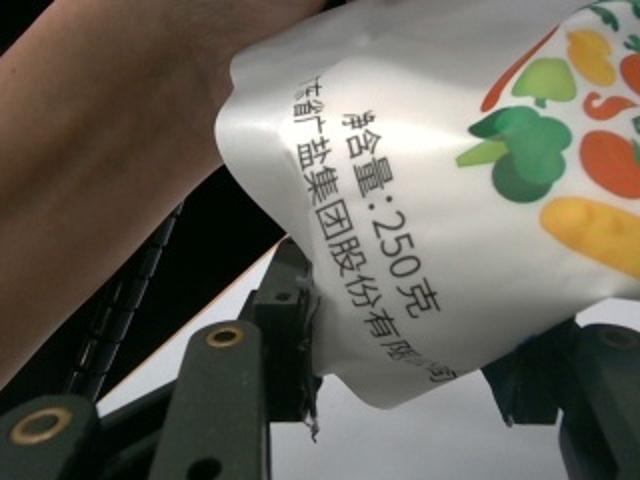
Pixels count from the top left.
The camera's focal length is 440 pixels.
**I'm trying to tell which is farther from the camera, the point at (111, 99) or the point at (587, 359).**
the point at (111, 99)

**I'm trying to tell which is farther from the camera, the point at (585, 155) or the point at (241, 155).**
the point at (241, 155)

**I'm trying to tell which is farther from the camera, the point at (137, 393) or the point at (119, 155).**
the point at (137, 393)

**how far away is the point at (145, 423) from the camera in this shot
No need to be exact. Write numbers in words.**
seventy millimetres

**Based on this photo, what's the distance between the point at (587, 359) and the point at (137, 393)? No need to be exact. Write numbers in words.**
three hundred sixty-seven millimetres

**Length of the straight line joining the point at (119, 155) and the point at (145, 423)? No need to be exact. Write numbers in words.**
ninety-eight millimetres

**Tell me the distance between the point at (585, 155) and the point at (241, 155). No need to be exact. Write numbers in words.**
fifty-seven millimetres

